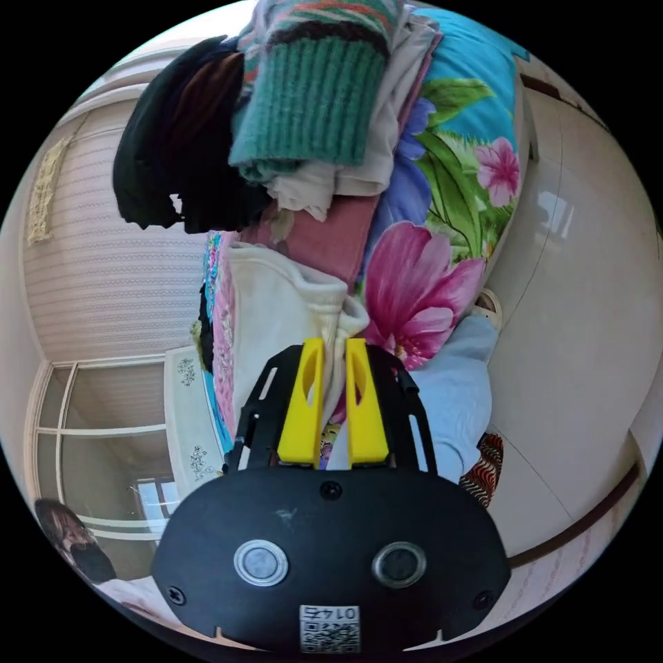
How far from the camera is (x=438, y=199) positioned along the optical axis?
12.6 centimetres

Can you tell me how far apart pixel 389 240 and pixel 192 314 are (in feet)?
7.86

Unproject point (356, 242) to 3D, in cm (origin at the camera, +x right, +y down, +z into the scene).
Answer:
(2.5, -8.9, 16.6)

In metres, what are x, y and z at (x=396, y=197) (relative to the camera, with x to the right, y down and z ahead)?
(0.057, -0.119, 0.134)

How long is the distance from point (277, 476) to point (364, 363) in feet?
0.21

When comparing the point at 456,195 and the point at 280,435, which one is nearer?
the point at 280,435

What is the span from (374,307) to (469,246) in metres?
0.11

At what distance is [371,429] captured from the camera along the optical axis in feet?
0.22

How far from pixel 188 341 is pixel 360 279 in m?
2.59

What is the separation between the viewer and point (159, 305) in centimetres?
162.0

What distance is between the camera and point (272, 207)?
28.8 cm

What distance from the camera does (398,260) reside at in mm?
161

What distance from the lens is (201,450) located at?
1269 mm

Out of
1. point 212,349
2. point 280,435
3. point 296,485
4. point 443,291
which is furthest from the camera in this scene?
point 212,349

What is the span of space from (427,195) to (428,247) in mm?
47

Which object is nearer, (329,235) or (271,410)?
(271,410)

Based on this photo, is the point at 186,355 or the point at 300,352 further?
the point at 186,355

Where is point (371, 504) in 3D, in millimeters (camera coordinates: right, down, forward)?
(11, 44, 40)

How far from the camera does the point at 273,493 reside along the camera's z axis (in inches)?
1.67

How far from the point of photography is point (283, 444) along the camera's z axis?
0.06 m

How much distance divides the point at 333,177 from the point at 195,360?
2.42 metres

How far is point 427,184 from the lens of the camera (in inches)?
4.76

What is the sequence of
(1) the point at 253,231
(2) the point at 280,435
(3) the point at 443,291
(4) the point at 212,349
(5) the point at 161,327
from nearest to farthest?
(2) the point at 280,435, (3) the point at 443,291, (1) the point at 253,231, (4) the point at 212,349, (5) the point at 161,327
